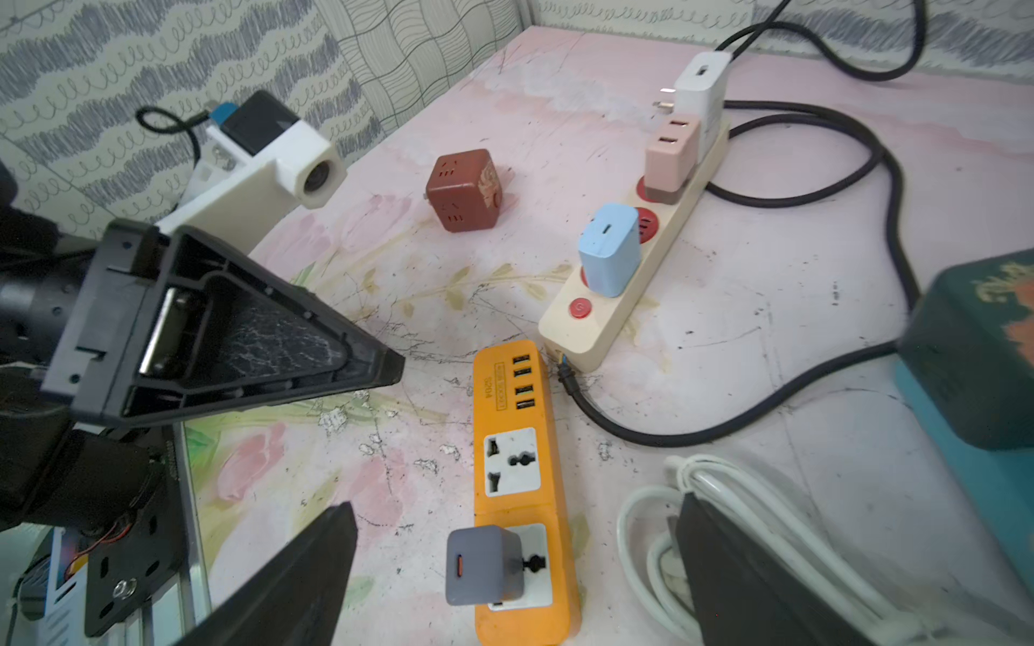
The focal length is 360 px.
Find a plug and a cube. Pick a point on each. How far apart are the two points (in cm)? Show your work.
Plug: pixel (608, 243), depth: about 22.7 cm
Cube: pixel (465, 191), depth: about 34.6 cm
Difference across the image: about 12.6 cm
Depth difference = 34.6 - 22.7 = 11.9 cm
Total distance = sqrt(difference across the image^2 + depth difference^2) = sqrt(12.6^2 + 11.9^2) = 17.3 cm
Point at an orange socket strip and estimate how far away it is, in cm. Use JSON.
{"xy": [511, 378], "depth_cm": 24.7}
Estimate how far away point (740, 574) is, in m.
0.071
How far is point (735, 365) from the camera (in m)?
0.241
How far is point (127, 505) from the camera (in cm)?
29.9
